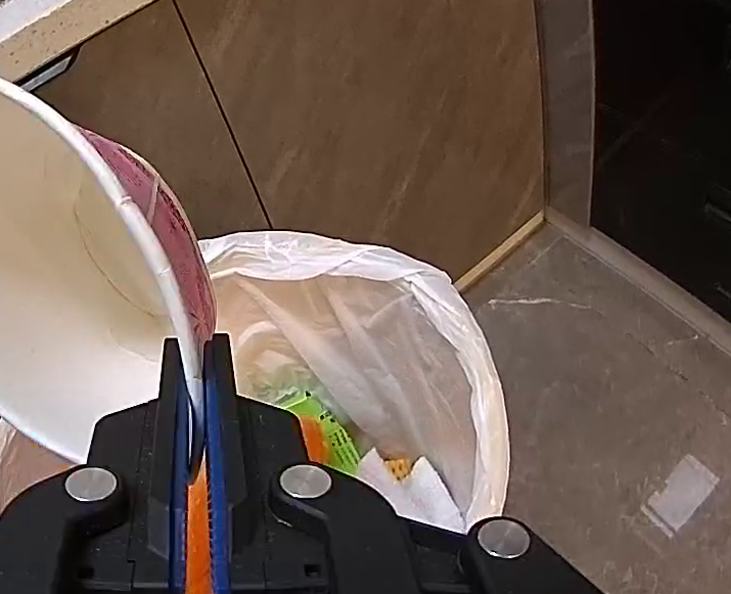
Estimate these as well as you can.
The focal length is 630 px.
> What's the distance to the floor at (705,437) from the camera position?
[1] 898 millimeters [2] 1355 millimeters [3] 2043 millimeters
1
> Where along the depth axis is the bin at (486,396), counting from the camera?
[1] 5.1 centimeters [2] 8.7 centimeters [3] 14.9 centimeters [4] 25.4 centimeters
4
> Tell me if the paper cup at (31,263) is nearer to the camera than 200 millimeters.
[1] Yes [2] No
1
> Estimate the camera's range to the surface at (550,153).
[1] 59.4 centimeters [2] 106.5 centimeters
2
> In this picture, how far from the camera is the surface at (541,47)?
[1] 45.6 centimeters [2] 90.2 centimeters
2
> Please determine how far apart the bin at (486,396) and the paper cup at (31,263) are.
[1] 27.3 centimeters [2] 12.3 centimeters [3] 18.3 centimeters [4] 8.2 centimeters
3
